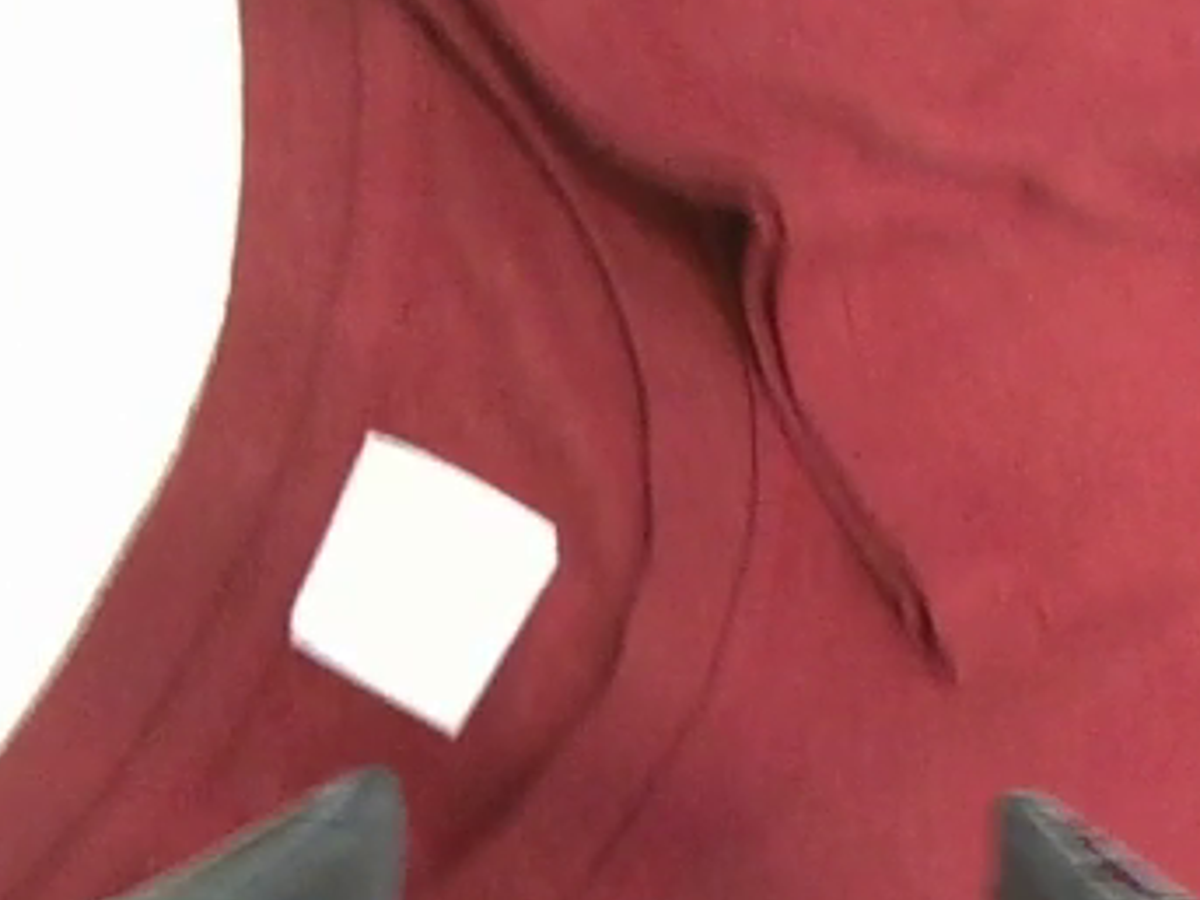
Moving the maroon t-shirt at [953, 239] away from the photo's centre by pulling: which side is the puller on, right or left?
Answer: right
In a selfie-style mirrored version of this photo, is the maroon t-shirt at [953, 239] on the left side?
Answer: yes
